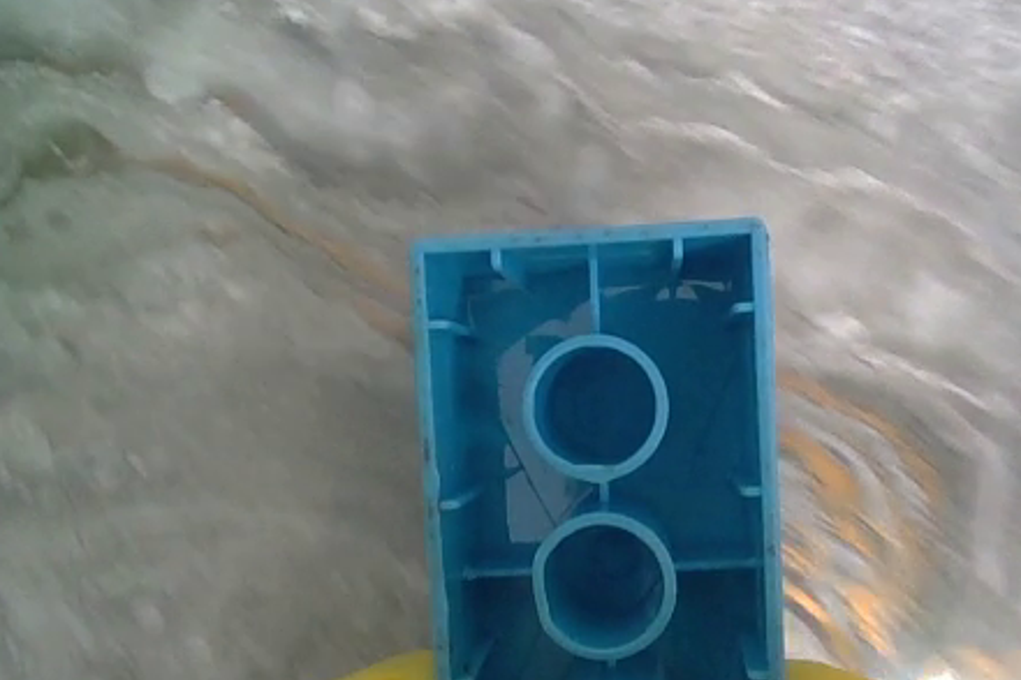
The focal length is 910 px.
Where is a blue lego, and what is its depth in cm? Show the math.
Location: (623, 510)
Endpoints: (434, 588), (779, 572)
Span in pixels = sqrt((779 - 434)^2 + (588 - 572)^2) = 345 px
Actual span ≈ 3.0 cm
Distance = focal length * actual span / span in pixels = 910 * 3.0 / 345 = 7.9 cm
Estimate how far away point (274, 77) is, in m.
0.111
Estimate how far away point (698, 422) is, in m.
0.090
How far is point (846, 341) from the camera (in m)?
0.122
